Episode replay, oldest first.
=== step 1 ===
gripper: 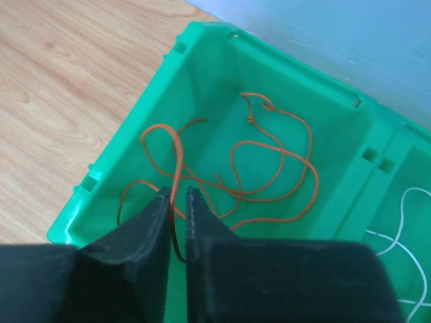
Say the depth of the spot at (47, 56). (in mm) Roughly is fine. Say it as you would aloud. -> Two hundred thirty-eight millimetres.
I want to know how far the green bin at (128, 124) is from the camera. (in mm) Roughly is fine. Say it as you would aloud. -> One hundred forty-nine millimetres.
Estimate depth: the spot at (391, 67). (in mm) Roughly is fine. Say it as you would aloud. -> One hundred ninety-four millimetres.
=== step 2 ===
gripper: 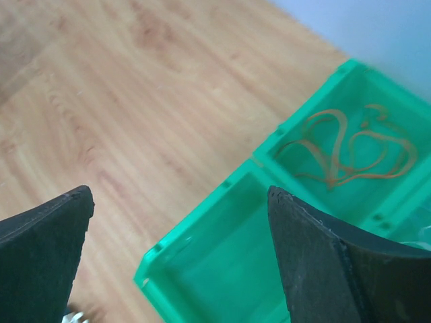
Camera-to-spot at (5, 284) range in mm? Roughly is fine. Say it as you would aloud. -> Seventy-four millimetres.
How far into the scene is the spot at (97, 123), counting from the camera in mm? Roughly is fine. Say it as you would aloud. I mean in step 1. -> Two hundred thirty millimetres.
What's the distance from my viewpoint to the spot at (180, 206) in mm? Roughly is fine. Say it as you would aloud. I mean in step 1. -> Two hundred seventeen millimetres.
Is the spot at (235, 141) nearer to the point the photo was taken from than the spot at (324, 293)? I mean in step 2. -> No.
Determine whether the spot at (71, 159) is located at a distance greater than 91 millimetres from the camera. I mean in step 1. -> Yes.
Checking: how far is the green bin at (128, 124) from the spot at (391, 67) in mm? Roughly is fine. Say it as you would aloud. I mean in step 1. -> One hundred sixty-nine millimetres.
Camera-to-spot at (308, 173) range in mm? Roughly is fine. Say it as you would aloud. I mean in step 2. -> Three hundred fifty millimetres.
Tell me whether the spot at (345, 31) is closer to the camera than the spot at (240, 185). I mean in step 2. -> No.
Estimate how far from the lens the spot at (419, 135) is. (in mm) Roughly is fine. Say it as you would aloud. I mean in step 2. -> Three hundred thirty-one millimetres.
